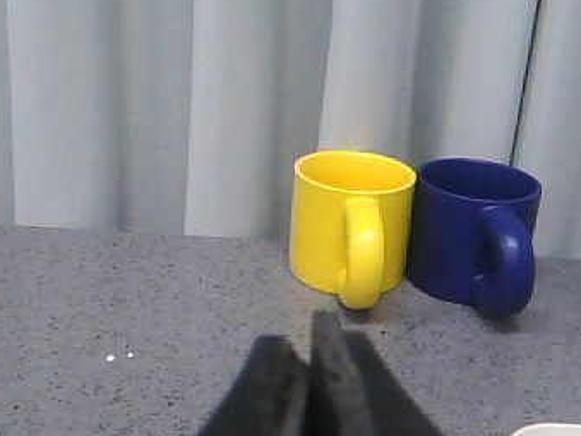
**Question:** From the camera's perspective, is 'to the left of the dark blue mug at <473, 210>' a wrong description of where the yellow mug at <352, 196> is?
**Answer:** no

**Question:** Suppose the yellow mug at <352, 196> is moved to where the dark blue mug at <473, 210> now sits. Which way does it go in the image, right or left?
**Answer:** right

